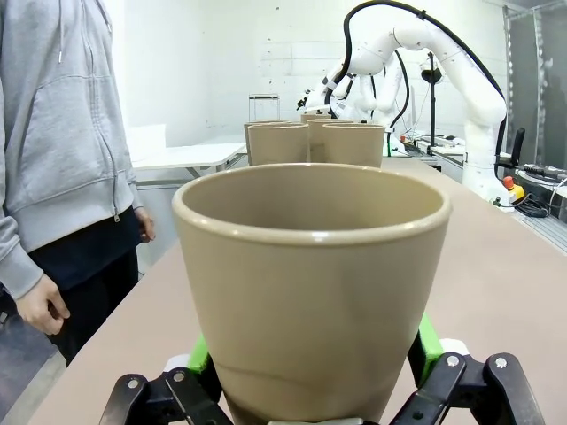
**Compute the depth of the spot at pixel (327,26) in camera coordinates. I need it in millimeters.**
around 3193 millimeters

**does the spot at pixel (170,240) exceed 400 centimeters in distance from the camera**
no

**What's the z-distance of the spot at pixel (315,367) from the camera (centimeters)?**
around 7.2 centimeters

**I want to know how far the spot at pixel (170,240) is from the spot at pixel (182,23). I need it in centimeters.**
around 197.2 centimeters

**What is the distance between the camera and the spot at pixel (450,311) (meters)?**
around 0.278 meters

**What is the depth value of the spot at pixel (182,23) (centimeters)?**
around 248.1 centimeters

